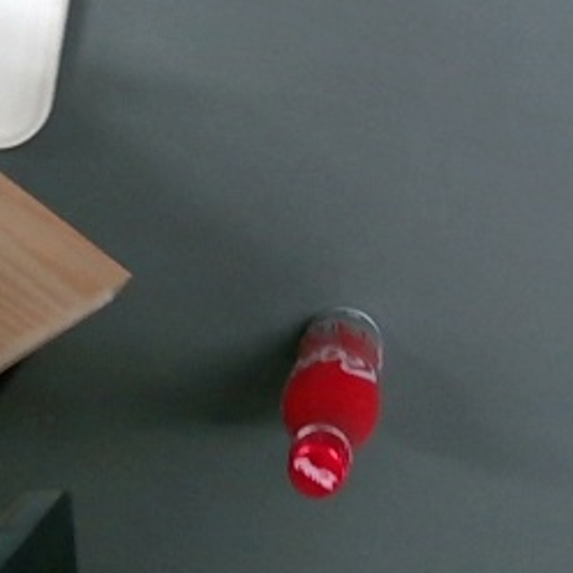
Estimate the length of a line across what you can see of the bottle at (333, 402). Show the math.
True size ≈ 5.0 cm
Opposite edges: (282, 399), (377, 406)
Apparent size = sqrt((377 - 282)^2 + (406 - 399)^2) = 95 px
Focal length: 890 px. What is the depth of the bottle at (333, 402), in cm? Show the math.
Depth = focal length * true size / apparent size = 890 * 5.0 / 95 = 46.8 cm
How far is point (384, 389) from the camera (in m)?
0.60
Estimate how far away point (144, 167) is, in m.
0.58
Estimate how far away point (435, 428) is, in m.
0.60
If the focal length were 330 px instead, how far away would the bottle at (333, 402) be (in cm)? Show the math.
Depth = focal length * true size / apparent size = 330 * 5.0 / 95 = 17.4 cm
